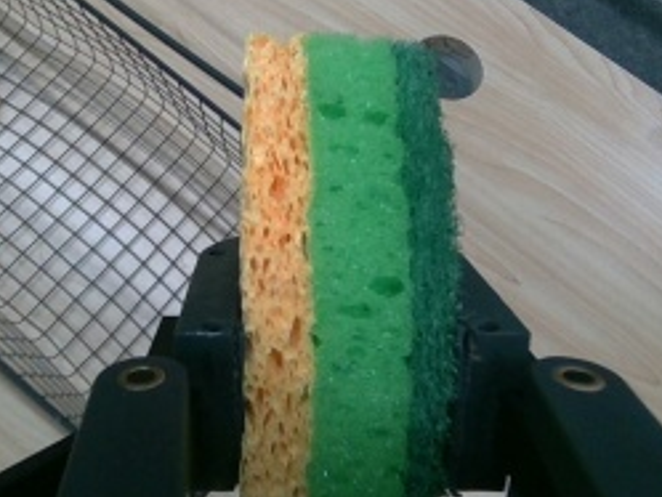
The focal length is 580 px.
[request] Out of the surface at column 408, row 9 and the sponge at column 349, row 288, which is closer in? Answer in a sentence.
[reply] In this photo, of the surface at column 408, row 9 and the sponge at column 349, row 288, the one closer to the camera is the sponge at column 349, row 288.
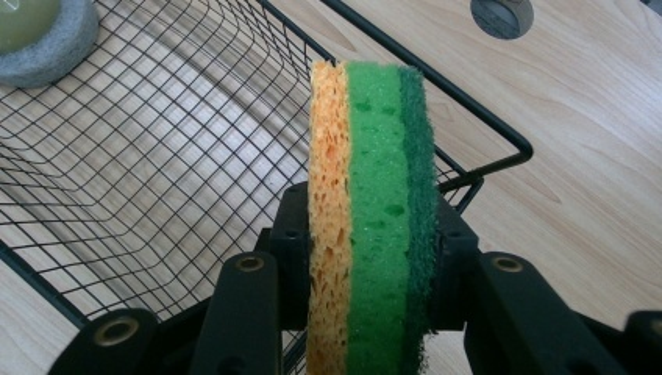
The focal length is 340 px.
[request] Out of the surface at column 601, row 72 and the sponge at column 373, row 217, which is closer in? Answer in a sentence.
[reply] In this photo, of the surface at column 601, row 72 and the sponge at column 373, row 217, the one closer to the camera is the sponge at column 373, row 217.
